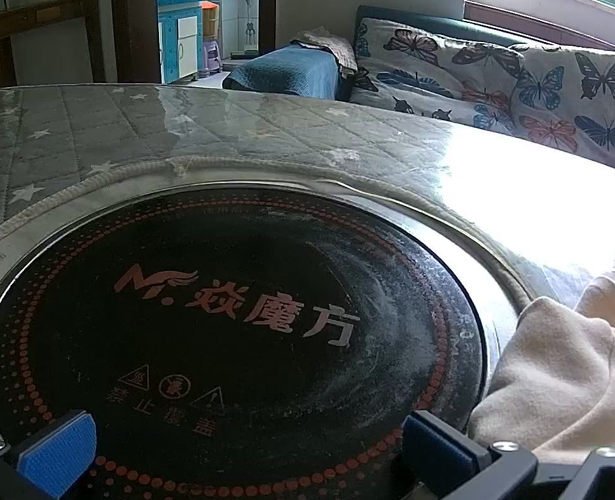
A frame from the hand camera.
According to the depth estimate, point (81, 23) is 206.6 cm from the camera.
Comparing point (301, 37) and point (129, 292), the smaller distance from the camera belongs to point (129, 292).
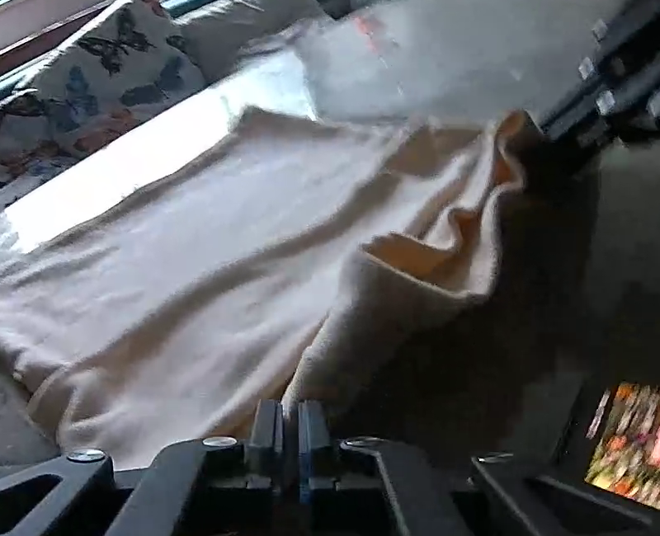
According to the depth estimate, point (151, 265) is 35.4 cm from the camera.
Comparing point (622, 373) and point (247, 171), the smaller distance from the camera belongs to point (622, 373).
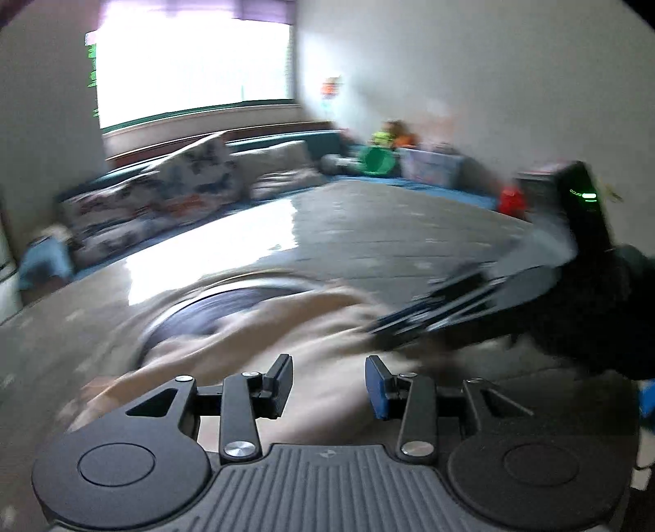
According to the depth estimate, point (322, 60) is 235.9 cm from the camera.
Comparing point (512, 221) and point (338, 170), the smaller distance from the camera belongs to point (512, 221).
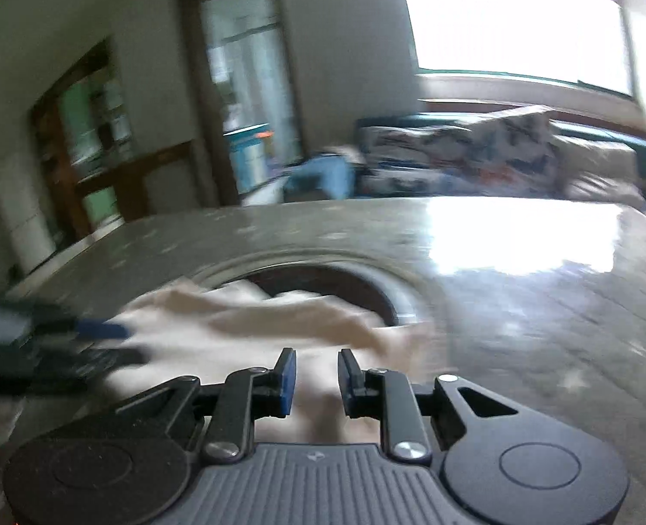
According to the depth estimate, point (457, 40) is 194.6 cm from the camera.
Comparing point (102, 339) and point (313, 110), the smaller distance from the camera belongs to point (102, 339).
